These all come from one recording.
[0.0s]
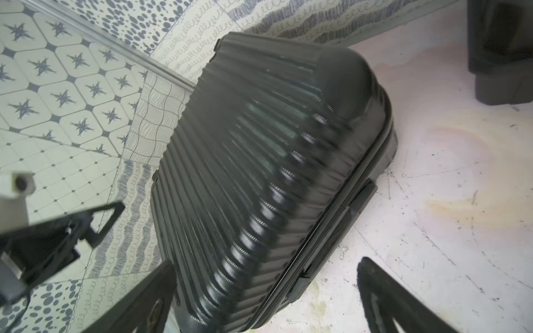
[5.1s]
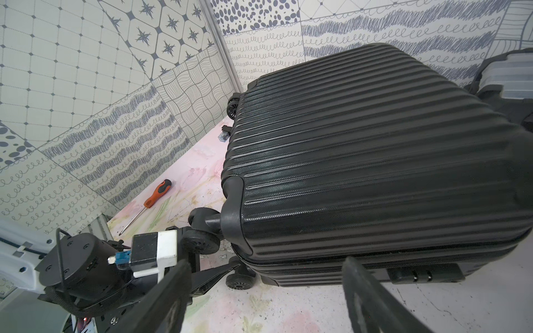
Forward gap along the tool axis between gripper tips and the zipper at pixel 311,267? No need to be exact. 9 cm
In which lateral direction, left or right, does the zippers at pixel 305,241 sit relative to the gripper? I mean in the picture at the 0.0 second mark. right
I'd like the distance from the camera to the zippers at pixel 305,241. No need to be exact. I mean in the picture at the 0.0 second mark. 23 cm
